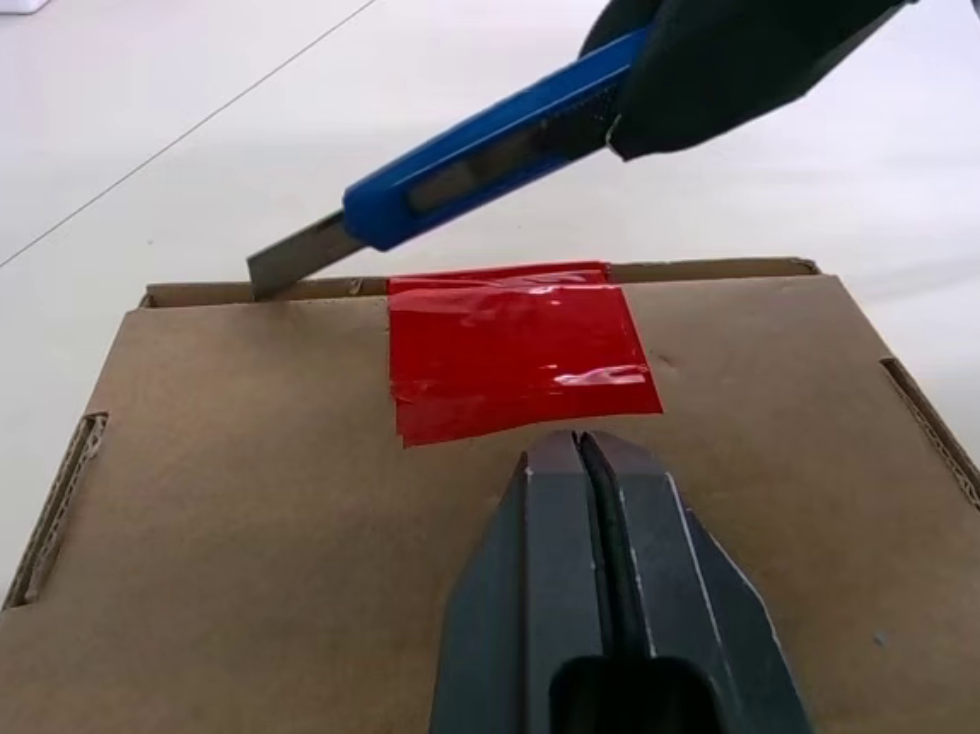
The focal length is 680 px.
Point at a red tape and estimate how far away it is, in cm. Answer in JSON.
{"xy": [507, 349], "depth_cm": 13.6}
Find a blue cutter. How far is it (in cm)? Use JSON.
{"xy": [542, 128], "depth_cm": 11.8}
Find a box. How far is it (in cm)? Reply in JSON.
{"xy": [215, 640], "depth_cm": 8.8}
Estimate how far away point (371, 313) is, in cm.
14.0
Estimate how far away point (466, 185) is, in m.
0.123
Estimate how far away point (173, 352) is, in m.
0.128
